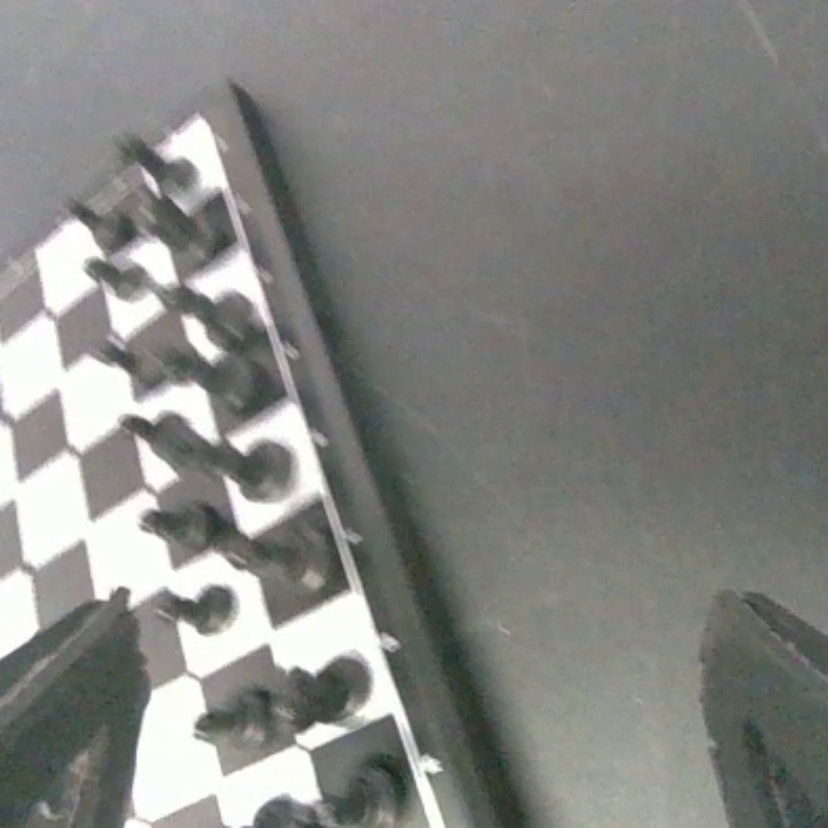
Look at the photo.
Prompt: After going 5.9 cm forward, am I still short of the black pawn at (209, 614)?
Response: yes

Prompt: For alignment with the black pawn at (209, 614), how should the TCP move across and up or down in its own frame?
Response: In gripper coordinates, pointing the fingers straight at the black pawn at (209, 614) calls for a shift of 6.2 cm to the left and 10.6 cm down.

